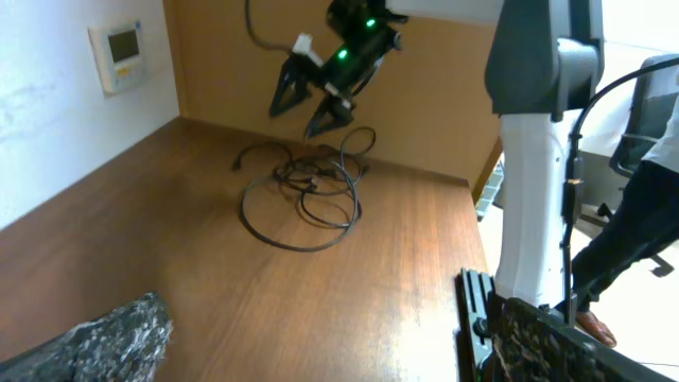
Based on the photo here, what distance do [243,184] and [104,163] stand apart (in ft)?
0.967

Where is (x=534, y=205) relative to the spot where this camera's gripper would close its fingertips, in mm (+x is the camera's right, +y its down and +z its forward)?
(187, -21, 234)

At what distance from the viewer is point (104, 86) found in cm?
67.5

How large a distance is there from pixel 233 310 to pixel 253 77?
588 millimetres

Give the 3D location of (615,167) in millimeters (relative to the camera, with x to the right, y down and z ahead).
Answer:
(1556, -139, 1923)

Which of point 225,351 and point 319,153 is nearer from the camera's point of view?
point 225,351

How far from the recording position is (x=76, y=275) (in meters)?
0.496

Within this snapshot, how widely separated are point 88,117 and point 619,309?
7.778 ft

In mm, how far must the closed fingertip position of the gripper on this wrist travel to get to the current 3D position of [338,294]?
459

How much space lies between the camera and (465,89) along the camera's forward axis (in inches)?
29.99

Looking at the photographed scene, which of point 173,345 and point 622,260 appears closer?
point 173,345

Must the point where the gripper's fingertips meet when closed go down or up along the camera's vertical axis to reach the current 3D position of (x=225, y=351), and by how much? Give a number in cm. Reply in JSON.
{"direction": "down", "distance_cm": 17.1}

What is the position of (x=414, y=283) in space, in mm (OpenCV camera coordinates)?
(124, 155, 578)

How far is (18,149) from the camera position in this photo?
0.541 m

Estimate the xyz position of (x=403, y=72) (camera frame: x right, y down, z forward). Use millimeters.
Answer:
(142, -267, 771)

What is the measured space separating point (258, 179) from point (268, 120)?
0.227 m

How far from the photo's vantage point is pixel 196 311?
1.568 feet

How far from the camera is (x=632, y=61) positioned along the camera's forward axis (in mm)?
1915

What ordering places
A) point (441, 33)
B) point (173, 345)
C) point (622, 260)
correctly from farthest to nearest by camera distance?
1. point (622, 260)
2. point (441, 33)
3. point (173, 345)

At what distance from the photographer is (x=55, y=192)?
2.048 ft

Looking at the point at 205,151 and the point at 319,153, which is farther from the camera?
the point at 319,153

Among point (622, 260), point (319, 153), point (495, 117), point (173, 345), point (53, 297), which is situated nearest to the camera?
point (173, 345)

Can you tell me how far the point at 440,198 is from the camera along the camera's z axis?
80.1 cm

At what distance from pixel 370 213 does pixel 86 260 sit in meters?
0.495

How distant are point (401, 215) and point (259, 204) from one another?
11.55 inches

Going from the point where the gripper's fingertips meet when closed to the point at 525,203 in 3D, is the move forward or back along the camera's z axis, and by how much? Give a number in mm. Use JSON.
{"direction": "forward", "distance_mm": 239}

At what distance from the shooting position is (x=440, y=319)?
0.525 m
